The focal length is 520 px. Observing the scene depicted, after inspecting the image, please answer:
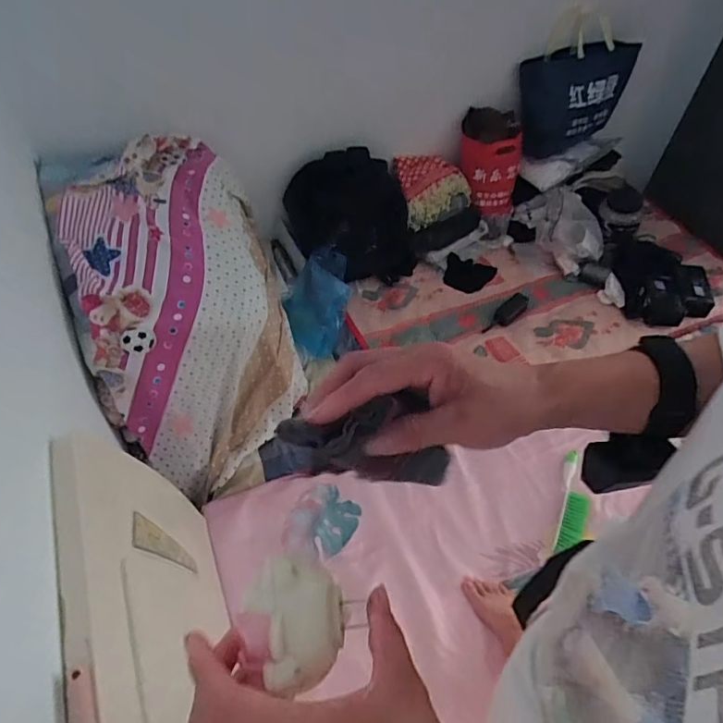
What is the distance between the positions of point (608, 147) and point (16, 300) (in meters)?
2.203

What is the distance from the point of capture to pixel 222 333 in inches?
49.05

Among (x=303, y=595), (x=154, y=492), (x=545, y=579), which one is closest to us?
(x=303, y=595)

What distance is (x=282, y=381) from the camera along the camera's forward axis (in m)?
1.396

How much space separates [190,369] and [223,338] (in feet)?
0.344

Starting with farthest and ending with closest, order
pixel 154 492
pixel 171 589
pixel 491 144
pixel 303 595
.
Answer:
pixel 491 144
pixel 154 492
pixel 171 589
pixel 303 595

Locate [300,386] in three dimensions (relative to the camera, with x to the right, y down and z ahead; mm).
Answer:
(-173, 72, 1462)

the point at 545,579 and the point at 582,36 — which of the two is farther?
the point at 582,36

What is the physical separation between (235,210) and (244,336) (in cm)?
43.5

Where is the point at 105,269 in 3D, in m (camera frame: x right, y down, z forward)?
(-0.581, -0.209, 1.184)

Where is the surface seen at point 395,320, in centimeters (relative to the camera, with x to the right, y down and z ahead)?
(11.7, -14.2, 178.5)

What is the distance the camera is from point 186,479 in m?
1.376

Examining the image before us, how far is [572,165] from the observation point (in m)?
2.087

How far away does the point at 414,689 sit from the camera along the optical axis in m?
0.256

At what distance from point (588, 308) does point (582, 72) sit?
3.084 ft

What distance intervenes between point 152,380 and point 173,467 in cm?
26.8

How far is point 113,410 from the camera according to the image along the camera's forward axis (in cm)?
122.9

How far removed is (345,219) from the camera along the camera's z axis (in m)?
1.733

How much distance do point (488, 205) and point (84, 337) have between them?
149.9 cm

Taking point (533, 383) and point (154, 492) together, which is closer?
point (533, 383)

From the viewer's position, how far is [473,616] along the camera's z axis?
1173 millimetres

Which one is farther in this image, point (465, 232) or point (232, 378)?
point (465, 232)

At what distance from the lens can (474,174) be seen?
6.261 feet
